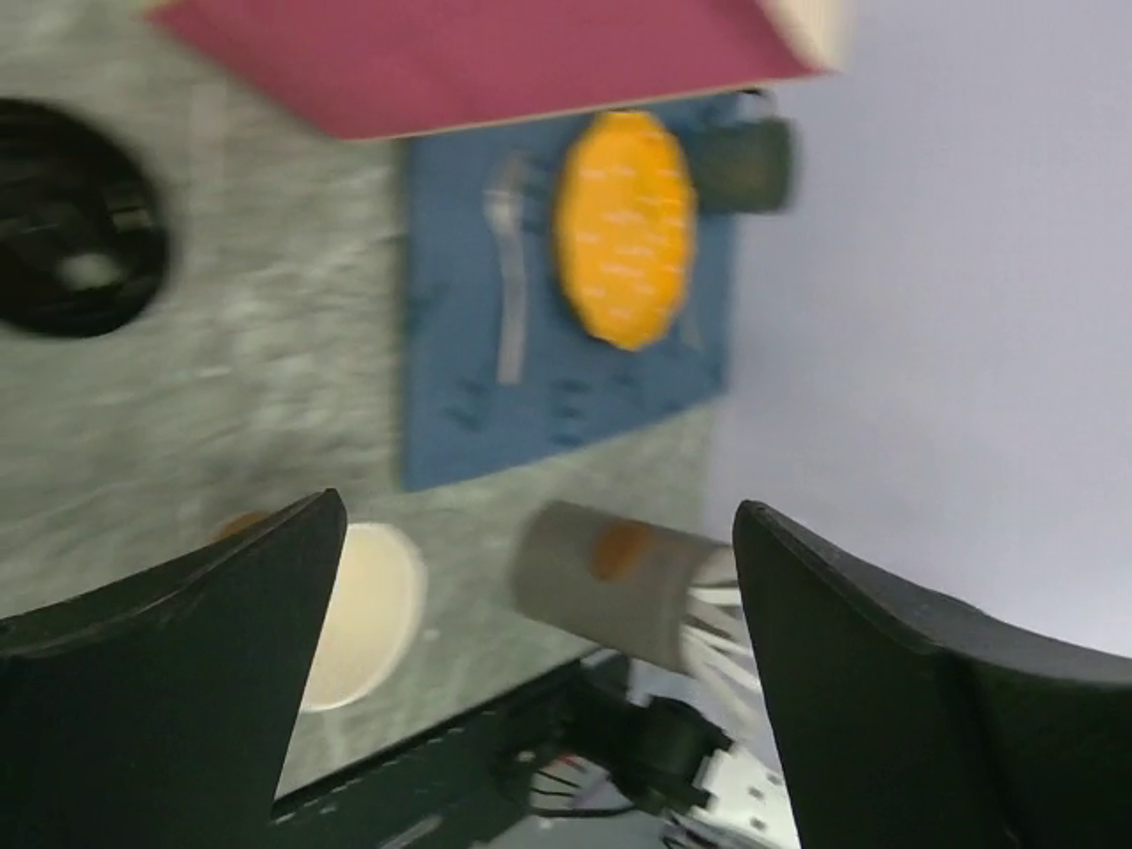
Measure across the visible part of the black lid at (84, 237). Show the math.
Actual size: about 8.5 cm
Endpoints: (84, 122), (84, 336)
Size in the image = 336 - 122 = 214 px
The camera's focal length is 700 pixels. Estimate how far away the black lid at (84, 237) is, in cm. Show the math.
Depth = focal length * actual size / size in the image = 700 * 8.5 / 214 = 27.8 cm
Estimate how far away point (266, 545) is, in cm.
11.2
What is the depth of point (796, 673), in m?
0.108
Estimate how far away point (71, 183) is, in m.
0.280
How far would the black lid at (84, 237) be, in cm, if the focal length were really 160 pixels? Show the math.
Depth = focal length * actual size / size in the image = 160 * 8.5 / 214 = 6.4 cm
